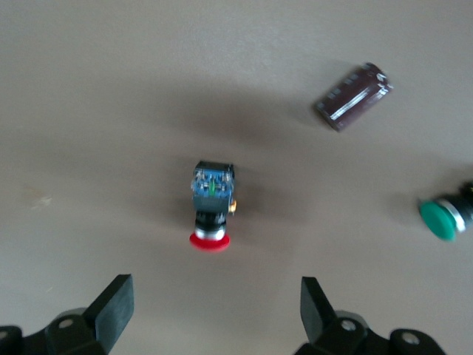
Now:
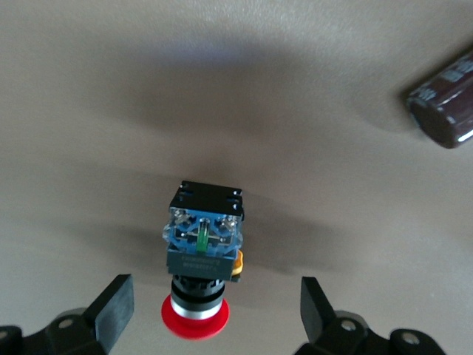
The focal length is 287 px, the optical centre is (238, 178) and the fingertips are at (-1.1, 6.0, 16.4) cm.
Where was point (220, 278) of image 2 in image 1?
[222, 211]
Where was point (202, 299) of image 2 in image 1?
[213, 225]
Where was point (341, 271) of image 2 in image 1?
[298, 220]
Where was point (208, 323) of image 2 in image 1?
[218, 243]
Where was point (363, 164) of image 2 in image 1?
[300, 146]
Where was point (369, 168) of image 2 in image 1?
[304, 148]
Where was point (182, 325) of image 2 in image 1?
[202, 244]
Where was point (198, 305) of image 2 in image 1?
[211, 230]
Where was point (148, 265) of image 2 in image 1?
[182, 218]
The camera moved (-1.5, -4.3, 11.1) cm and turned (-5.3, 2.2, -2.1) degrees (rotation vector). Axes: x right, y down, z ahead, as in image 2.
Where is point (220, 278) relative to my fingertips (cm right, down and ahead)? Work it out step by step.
Same point in image 1: (222, 211)
Lens distortion: small
Without the rotation = (222, 211) rotated by (5.3, -2.2, 2.1) degrees = (210, 184)
Parallax in y = 184 - 278 = -94 px
Pixels from centre = 184 - 178 = 6 px
Depth = (focal length * move down - pixels from centre * move ahead) / parallax = (287 * (-4.3) - 6 * 11.1) / (-94) = (-1234.1 - 66.6) / (-94) = -1300.7 / (-94) = 13.8 cm
Right of the camera = (x - centre x) * depth / focal length = (220 - 238) * 13.8 / 287 = -0.9 cm
Down from the camera = (y - centre y) * depth / focal length = (278 - 178) * 13.8 / 287 = 4.8 cm
From the fingertips = (right, down, depth) - fingertips = (-0.9, 4.8, 13.8) - (-1.1, 6.0, 16.4) = (0.2, -1.2, -2.6) cm
Between the fingers? maybe
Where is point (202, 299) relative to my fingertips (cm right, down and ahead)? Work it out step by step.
Same point in image 1: (213, 225)
Lens distortion: small
Without the rotation = (213, 225) rotated by (5.3, -2.2, 2.1) degrees = (201, 197)
Parallax in y = 197 - 299 = -102 px
Pixels from centre = 197 - 178 = 19 px
Depth = (focal length * move down - pixels from centre * move ahead) / parallax = (287 * (-4.3) - 19 * 11.1) / (-102) = (-1234.1 - 210.9) / (-102) = -1445 / (-102) = 14.2 cm
Right of the camera = (x - centre x) * depth / focal length = (202 - 238) * 14.2 / 287 = -1.8 cm
Down from the camera = (y - centre y) * depth / focal length = (299 - 178) * 14.2 / 287 = 6.0 cm
From the fingertips = (right, down, depth) - fingertips = (-1.8, 6.0, 14.2) - (-1.1, 6.0, 16.4) = (-0.7, 0.0, -2.2) cm
Between the fingers? yes
